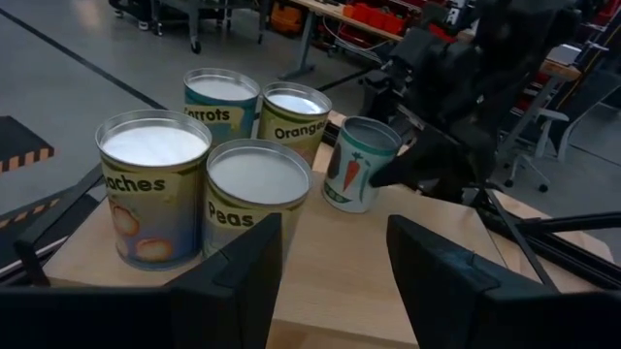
1. What distance lies between the carrot can @ column 356, row 163 and the tips of the gripper?
Approximately 20.3 cm.
